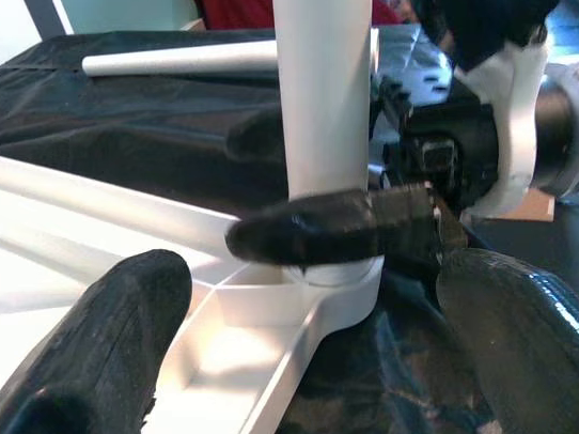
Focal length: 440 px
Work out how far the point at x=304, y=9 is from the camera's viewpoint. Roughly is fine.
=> 131 millimeters from the camera.
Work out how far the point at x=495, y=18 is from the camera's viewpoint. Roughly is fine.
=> 130 millimeters from the camera.
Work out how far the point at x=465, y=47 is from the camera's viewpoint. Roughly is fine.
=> 138 millimeters from the camera.
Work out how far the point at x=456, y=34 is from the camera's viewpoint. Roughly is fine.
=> 137 millimeters from the camera.
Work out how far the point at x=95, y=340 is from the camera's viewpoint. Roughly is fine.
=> 63 millimeters from the camera.
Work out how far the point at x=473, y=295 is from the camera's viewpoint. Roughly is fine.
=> 88 millimeters from the camera.
